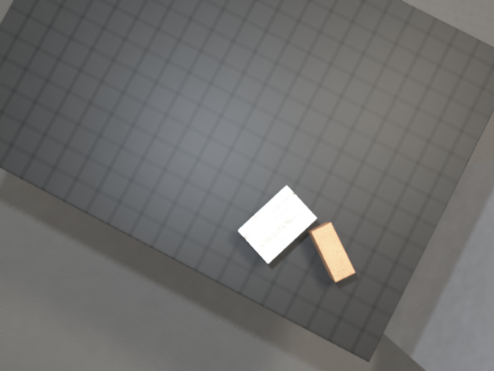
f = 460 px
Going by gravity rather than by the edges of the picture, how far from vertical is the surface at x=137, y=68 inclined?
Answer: ~90 deg
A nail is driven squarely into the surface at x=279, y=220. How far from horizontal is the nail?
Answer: ~90 deg
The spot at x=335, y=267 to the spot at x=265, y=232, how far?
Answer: ~16 centimetres
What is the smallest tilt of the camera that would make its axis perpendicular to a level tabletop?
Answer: ~4 deg
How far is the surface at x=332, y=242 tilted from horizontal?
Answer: ~0 deg
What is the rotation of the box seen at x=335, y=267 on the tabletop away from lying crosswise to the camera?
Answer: ~64 deg
